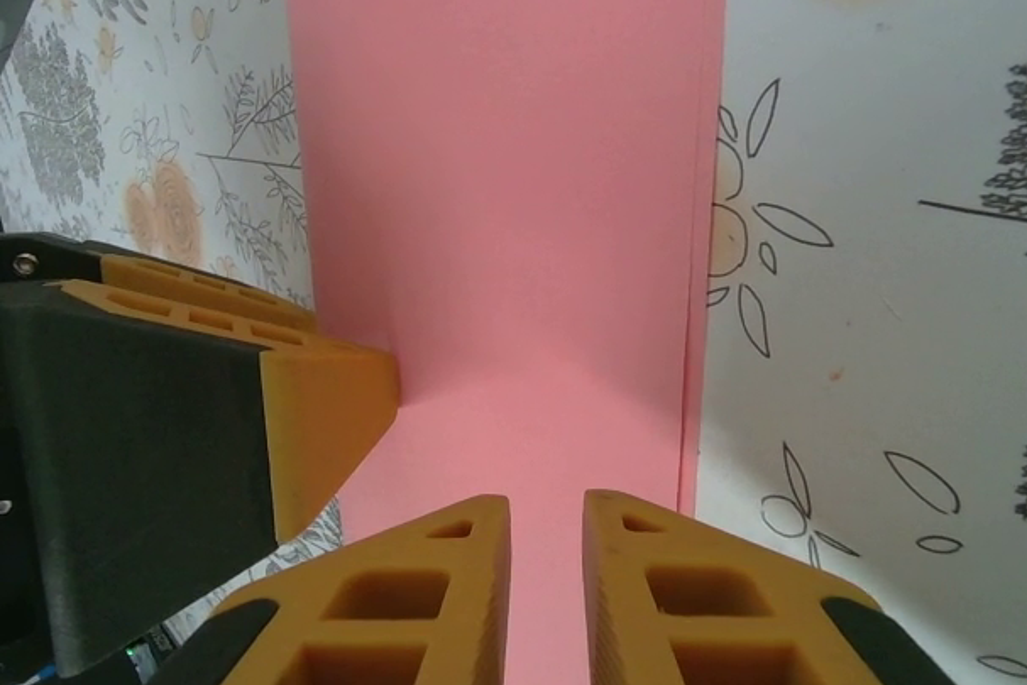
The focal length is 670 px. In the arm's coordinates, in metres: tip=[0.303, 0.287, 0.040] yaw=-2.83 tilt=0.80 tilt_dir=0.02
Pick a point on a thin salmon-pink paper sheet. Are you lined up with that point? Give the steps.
Thin salmon-pink paper sheet: pixel (505, 39)
Going straight down, the gripper lands at: (652, 460)
Offset right in the picture ≈ -0.031 m
Offset up in the picture ≈ 0.069 m
Picture right, in the arm's axes = (cos(yaw), sin(yaw)) = (cos(-2.83), sin(-2.83)) = (-0.952, -0.307)
Picture up, in the arm's axes = (-sin(yaw), cos(yaw)) = (0.307, -0.952)
Move = offset right × picture right + offset up × picture up = -0.031 × (-0.952, -0.307) + 0.069 × (0.307, -0.952) = (0.051, -0.056) m
Target = tip + move = (0.303, 0.287) + (0.051, -0.056) = (0.354, 0.231) m
Length of the move = √(0.051² + (-0.056)²) = 0.076 m
Lined up (within 0.02 m)? 0.076 ≥ 0.02, so no
